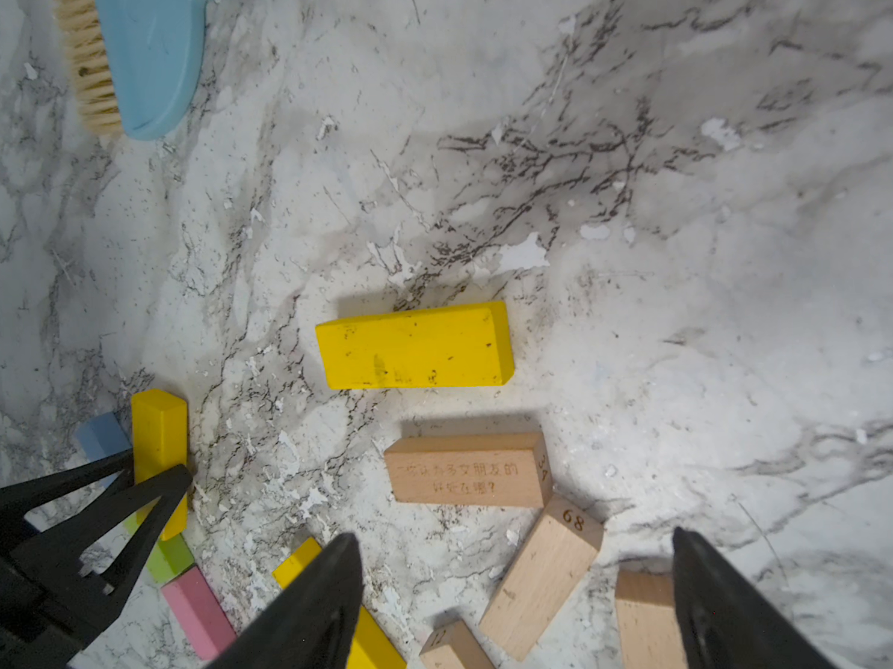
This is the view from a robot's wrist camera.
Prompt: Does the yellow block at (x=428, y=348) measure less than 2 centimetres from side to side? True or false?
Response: False

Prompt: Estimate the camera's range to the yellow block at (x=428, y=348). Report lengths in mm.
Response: 167 millimetres.

